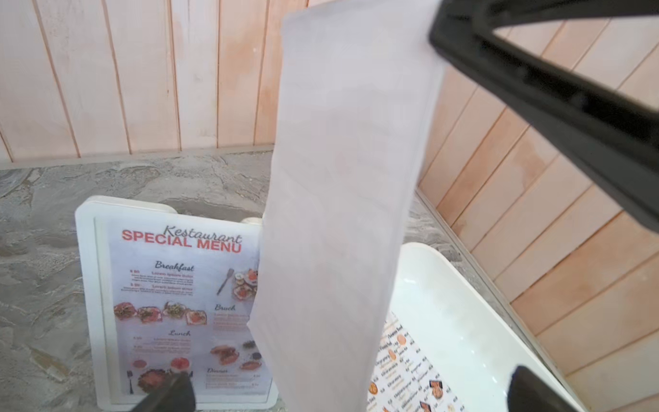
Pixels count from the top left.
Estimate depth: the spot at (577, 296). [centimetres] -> About 49.5 cm from the camera.
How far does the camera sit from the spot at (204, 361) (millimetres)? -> Its depth is about 305 mm.
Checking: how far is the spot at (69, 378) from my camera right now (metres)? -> It's roughly 0.334 m from the lens.
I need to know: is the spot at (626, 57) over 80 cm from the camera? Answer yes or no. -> No.
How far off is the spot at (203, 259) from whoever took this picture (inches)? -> I'd say 9.9 in.
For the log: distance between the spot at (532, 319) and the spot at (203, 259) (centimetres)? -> Approximately 57.5 cm.
